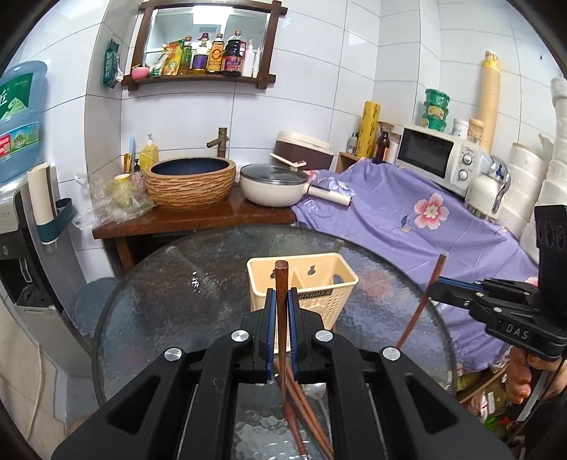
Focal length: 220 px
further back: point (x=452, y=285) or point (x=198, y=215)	Point (x=198, y=215)
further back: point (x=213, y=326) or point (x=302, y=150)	Point (x=302, y=150)
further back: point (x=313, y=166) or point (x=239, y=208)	Point (x=313, y=166)
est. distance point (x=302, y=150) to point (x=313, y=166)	10 cm
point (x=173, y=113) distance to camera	85 cm
